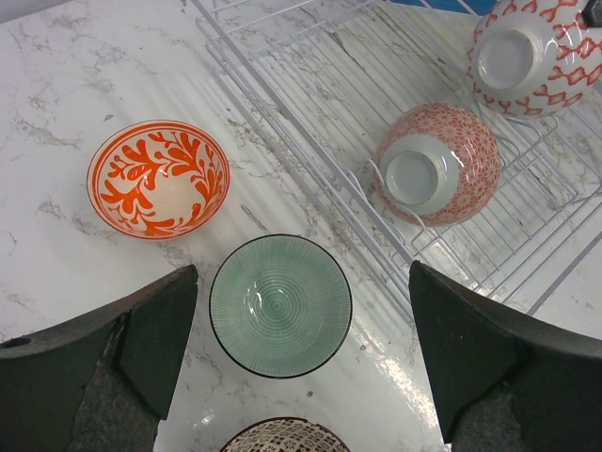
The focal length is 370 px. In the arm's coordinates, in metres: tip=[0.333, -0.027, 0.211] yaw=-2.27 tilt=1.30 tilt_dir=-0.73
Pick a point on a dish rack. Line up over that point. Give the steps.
Dish rack: at (321, 72)
Where the gripper would land: (278, 335)
Gap right in the picture: about 0.045 m
Gap up in the picture: about 0.320 m
Picture right, in the arm's axes = (cos(yaw), sin(yaw)) = (cos(-2.27), sin(-2.27)) = (-0.644, -0.765)
Picture up, in the arm's axes = (-sin(yaw), cos(yaw)) = (0.765, -0.644)
Move = gap right * picture right + gap up * picture up = 0.045 * (-0.644, -0.765) + 0.320 * (0.765, -0.644) = (0.216, -0.241) m
Target = tip + move = (0.333, -0.027) + (0.216, -0.241) = (0.549, -0.268) m
Length of the move = sqrt(0.216^2 + (-0.241)^2) = 0.324 m
Lined up to begin with (within 0.02 m)? 0.324 >= 0.02, so no
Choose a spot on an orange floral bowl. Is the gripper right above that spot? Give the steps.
Orange floral bowl: at (160, 174)
Where the gripper would land: (278, 335)
Gap right in the picture: about -0.119 m
Gap up in the picture: about 0.146 m
Picture right, in the arm's axes = (cos(yaw), sin(yaw)) = (cos(-2.27), sin(-2.27)) = (-0.644, -0.765)
Picture up, in the arm's axes = (-sin(yaw), cos(yaw)) = (0.765, -0.644)
Move = gap right * picture right + gap up * picture up = -0.119 * (-0.644, -0.765) + 0.146 * (0.765, -0.644) = (0.188, -0.003) m
Target = tip + move = (0.333, -0.027) + (0.188, -0.003) = (0.521, -0.030) m
Length of the move = sqrt(0.188^2 + (-0.003)^2) = 0.188 m
Lined up (within 0.02 m)? 0.188 >= 0.02, so no
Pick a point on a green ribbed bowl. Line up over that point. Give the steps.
Green ribbed bowl: at (280, 294)
Where the gripper would land: (278, 335)
Gap right in the picture: about 0.001 m
Gap up in the picture: about 0.036 m
Picture right, in the arm's axes = (cos(yaw), sin(yaw)) = (cos(-2.27), sin(-2.27)) = (-0.644, -0.765)
Picture up, in the arm's axes = (-sin(yaw), cos(yaw)) = (0.765, -0.644)
Move = gap right * picture right + gap up * picture up = 0.001 * (-0.644, -0.765) + 0.036 * (0.765, -0.644) = (0.027, -0.024) m
Target = tip + move = (0.333, -0.027) + (0.027, -0.024) = (0.360, -0.051) m
Length of the move = sqrt(0.027^2 + (-0.024)^2) = 0.036 m
Lined up to begin with (within 0.02 m)? 0.036 >= 0.02, so no
